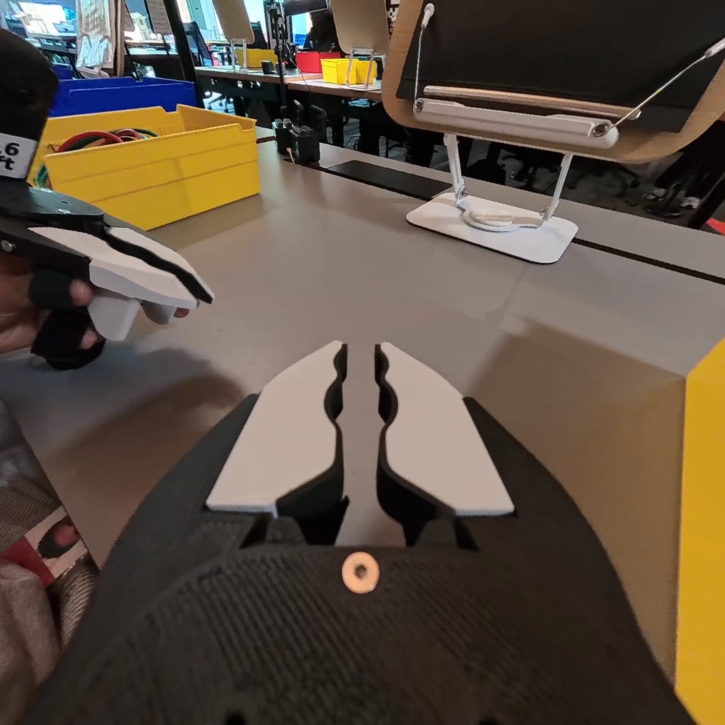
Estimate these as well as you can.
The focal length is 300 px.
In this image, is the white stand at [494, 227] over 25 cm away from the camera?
yes

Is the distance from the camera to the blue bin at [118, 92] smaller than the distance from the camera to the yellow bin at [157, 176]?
no

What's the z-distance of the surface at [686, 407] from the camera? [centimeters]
23.4 cm

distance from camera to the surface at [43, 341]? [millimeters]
205 mm

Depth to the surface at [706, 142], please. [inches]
44.5 in

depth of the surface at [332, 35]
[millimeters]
2448 mm

